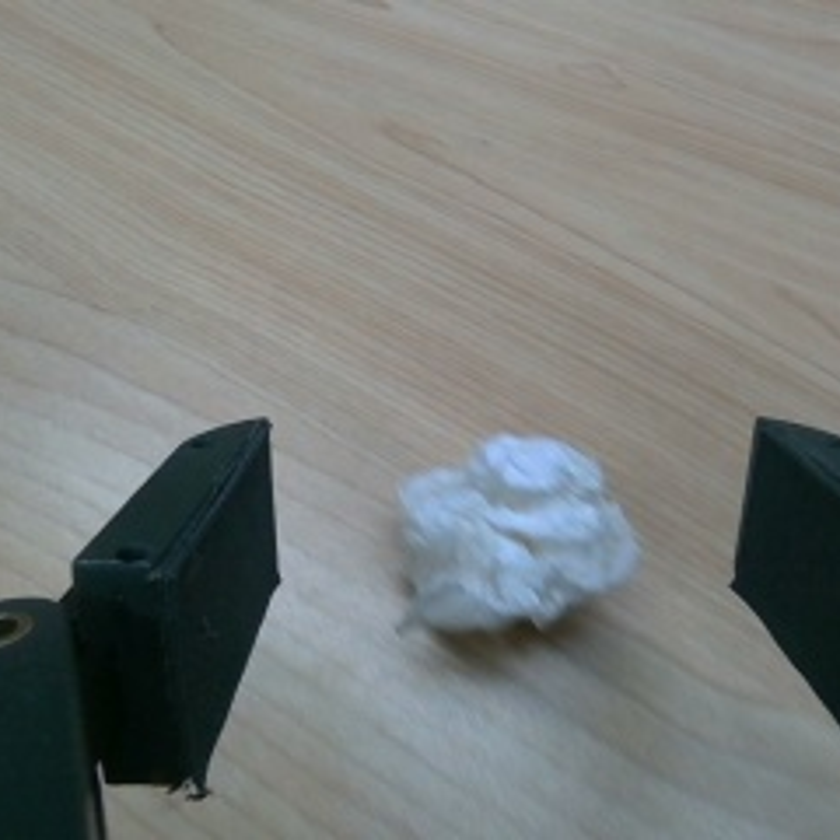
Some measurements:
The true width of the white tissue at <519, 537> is 4 cm.
